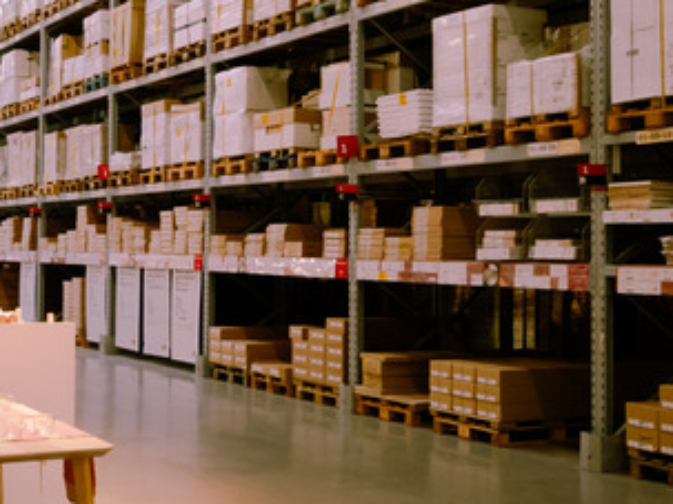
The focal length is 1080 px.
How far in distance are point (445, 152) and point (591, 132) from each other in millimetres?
1559

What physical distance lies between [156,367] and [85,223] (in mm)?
2810

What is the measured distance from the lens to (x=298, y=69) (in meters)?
13.2

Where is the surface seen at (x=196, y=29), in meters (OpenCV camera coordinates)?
(-1.60, -2.54, 12.26)

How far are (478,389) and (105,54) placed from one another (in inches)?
306

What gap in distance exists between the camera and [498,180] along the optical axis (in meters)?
11.4

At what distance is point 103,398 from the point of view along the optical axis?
406 inches

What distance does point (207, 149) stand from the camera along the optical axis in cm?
1214

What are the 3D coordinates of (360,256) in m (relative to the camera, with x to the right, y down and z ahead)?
(0.20, 0.04, 10.04)

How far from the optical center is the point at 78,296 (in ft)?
51.2

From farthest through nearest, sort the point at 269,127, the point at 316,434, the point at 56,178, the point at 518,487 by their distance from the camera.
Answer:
the point at 56,178 → the point at 269,127 → the point at 316,434 → the point at 518,487

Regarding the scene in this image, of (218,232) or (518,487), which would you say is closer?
(518,487)

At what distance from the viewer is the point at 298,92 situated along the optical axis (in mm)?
13192

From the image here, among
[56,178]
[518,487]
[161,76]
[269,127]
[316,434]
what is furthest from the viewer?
[56,178]

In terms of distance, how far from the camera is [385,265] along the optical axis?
31.8 feet

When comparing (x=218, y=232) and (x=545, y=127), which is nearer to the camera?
(x=545, y=127)

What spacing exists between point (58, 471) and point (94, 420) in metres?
3.50

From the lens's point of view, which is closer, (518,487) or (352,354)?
(518,487)

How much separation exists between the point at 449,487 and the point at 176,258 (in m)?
6.29

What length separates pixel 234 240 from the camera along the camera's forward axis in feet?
39.1

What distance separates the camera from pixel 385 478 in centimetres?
729

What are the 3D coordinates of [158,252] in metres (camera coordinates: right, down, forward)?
(-2.17, 0.00, 13.10)

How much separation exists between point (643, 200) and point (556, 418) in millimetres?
2213
